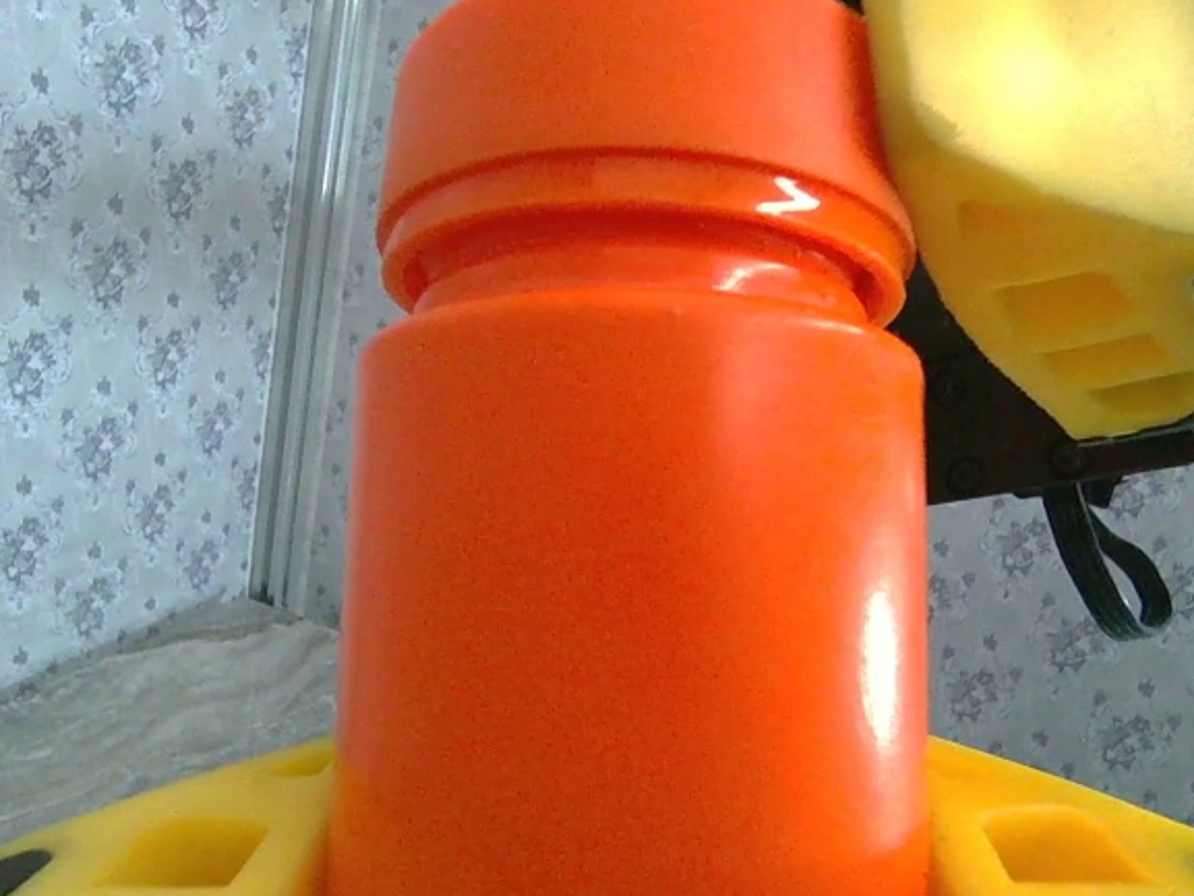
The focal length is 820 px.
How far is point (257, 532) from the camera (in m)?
0.799
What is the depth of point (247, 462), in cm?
76.1
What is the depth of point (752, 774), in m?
0.053
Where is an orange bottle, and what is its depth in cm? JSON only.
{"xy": [634, 700], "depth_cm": 5.2}
